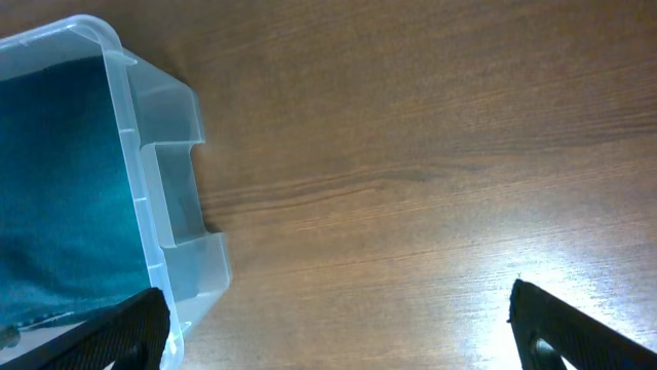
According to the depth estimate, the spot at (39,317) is thirty-one centimetres from the camera.
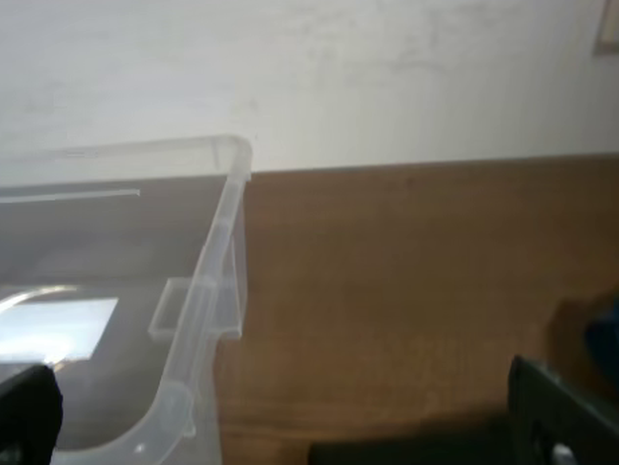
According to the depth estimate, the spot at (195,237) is thirty-seven centimetres from the camera.
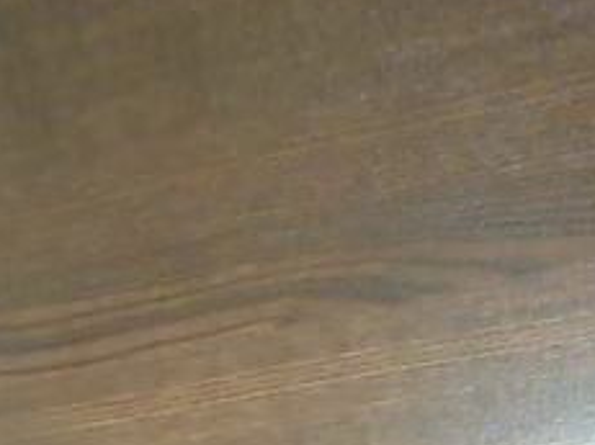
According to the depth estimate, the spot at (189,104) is thirty-five centimetres from the camera.
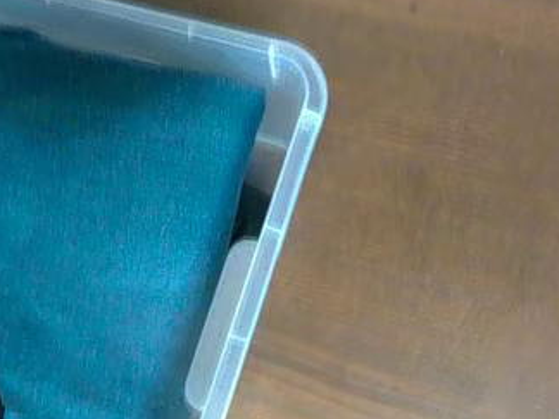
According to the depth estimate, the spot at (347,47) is forty-one centimetres from the camera.
